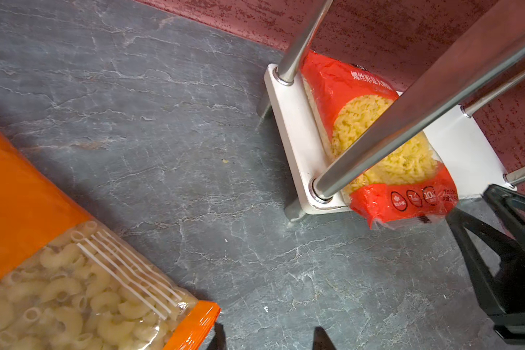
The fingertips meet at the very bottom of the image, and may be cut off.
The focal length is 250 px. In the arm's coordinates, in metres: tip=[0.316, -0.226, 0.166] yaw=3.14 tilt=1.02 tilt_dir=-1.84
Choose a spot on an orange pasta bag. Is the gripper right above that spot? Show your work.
Orange pasta bag: at (0, 250)
Spot straight below the gripper: (198, 346)
Error right in the image ≈ -0.142 m
Error up in the image ≈ 0.052 m
Image right, in the arm's axes = (cos(yaw), sin(yaw)) = (cos(3.14), sin(3.14)) = (-1.000, 0.002)
Image up, in the arm's axes = (-sin(yaw), cos(yaw)) = (-0.002, -1.000)
Move = error right × image right + error up × image up = -0.142 × (-1.000, 0.002) + 0.052 × (-0.002, -1.000) = (0.142, -0.052) m
New position = tip + move = (0.316, -0.226) + (0.142, -0.052) = (0.458, -0.278) m
Length of the move = √(0.142² + (-0.052)²) = 0.151 m
Lined up (within 0.02 m)? 0.151 ≥ 0.02, so no
